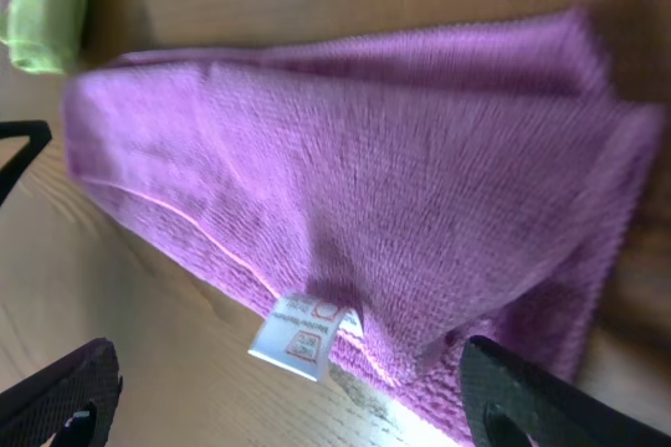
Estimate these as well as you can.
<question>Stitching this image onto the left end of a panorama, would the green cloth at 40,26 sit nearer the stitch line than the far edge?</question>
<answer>No.</answer>
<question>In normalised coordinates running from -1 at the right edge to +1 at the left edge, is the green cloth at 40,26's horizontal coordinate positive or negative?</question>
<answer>Positive.</answer>
